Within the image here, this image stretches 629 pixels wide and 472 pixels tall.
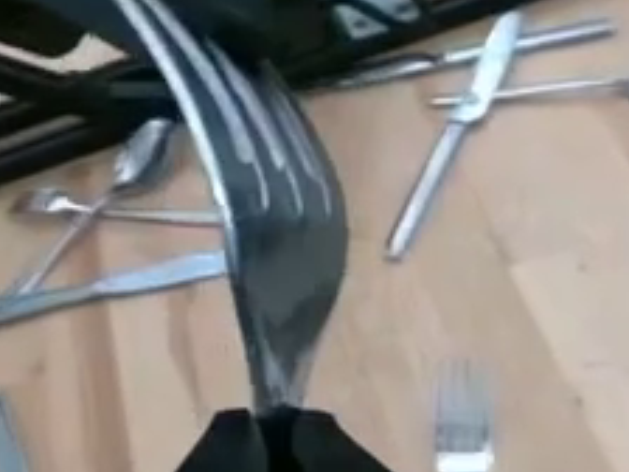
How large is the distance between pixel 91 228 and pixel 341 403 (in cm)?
22.8

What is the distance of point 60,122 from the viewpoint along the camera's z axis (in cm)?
66.8

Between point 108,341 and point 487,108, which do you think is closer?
point 108,341

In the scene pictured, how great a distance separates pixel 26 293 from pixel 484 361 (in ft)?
0.972

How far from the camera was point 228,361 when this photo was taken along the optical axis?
531mm

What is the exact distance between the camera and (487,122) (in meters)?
0.614

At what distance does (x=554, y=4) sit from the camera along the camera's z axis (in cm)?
67.2

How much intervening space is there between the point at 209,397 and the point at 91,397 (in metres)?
0.075

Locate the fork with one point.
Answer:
(270, 200)

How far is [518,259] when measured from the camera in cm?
54.1

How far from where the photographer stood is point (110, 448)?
1.660 feet

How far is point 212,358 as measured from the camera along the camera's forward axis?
1.752ft

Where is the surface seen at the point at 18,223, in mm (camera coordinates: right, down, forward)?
(-216, -9, 637)

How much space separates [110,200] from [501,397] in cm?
30.1

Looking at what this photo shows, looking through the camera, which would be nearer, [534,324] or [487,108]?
[534,324]

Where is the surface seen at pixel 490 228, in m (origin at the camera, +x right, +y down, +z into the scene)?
(0.101, -0.003, 0.560)

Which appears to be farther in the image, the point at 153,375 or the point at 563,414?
the point at 153,375

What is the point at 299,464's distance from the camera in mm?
88
